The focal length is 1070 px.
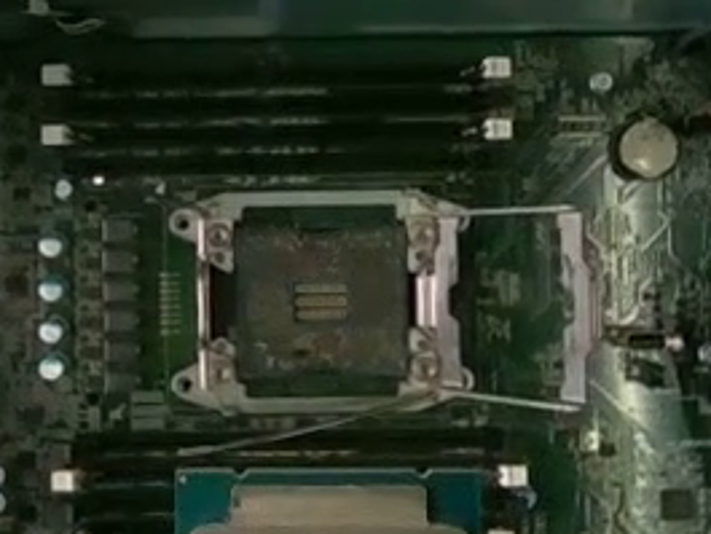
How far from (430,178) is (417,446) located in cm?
9.1

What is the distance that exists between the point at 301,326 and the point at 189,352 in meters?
0.040

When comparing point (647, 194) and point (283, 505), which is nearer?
point (283, 505)

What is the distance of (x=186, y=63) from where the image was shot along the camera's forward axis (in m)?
0.363

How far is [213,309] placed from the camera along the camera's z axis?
1.196ft

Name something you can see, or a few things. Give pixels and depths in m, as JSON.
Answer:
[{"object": "empty socket", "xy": [312, 304], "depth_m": 0.367}]

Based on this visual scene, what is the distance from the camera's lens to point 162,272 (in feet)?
1.195

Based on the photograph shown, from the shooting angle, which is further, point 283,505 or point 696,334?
point 696,334

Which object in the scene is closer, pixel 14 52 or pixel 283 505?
pixel 283 505

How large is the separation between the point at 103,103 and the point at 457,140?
4.83 inches

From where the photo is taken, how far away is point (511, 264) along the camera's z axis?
0.375 meters

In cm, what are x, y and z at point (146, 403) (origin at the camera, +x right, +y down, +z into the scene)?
(-7.2, 4.7, 36.5)

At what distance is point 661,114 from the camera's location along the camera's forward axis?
0.379 m

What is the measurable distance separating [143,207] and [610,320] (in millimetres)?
166

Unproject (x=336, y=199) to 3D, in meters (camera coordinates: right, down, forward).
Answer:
(-0.007, -0.023, 0.368)

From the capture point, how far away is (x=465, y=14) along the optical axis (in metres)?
0.340

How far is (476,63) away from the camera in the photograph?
36.7cm

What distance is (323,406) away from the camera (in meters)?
0.369
